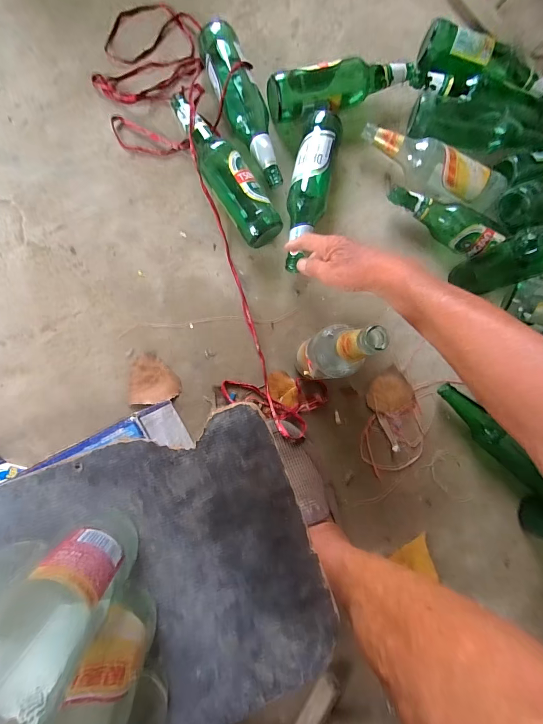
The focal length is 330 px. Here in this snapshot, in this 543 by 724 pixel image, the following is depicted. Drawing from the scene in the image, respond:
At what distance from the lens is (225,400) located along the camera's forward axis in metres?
0.546

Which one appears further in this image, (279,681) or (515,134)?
(515,134)

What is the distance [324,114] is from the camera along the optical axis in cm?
55.6

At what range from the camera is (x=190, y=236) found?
0.566 meters

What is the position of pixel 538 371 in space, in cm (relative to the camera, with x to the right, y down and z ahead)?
(19.8, 0.7, 24.5)

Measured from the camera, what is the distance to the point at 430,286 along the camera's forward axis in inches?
13.35

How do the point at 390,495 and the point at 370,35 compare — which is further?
the point at 370,35

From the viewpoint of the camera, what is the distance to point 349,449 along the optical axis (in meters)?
0.578

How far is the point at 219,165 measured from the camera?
531mm

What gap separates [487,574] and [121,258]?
0.847 metres

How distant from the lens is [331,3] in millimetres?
634

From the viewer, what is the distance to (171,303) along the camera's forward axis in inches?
21.76

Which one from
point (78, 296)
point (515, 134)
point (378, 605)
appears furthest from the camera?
point (515, 134)

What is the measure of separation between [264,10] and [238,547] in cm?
88.7

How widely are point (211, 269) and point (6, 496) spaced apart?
0.409 m

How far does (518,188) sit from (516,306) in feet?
0.628

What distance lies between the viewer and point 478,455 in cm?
60.8

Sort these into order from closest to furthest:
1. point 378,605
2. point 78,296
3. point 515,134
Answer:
point 378,605
point 78,296
point 515,134

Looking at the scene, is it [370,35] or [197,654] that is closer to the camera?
[197,654]

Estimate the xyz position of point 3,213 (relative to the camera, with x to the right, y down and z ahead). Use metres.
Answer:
(-0.434, -0.239, 0.535)

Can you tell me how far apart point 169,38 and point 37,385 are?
0.638 metres

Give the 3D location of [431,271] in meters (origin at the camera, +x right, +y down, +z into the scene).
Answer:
(0.300, -0.169, 0.619)

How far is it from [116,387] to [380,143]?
61.6 centimetres
